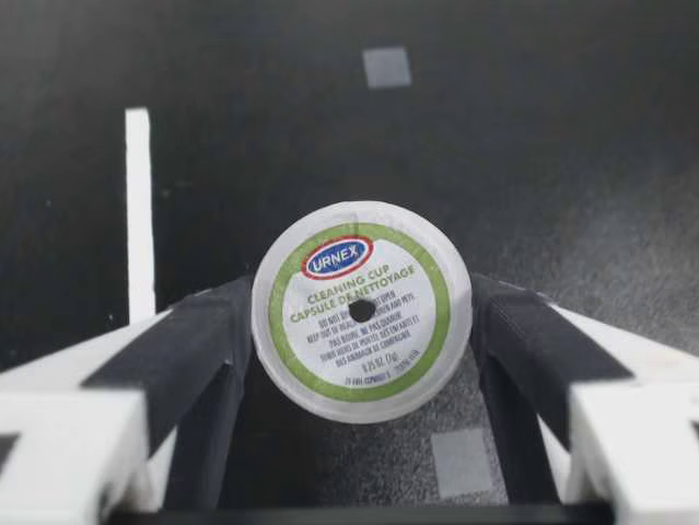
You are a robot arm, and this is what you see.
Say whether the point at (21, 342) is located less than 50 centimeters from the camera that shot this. yes
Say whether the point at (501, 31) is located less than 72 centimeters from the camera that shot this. yes
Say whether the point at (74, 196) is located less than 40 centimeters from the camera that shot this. yes
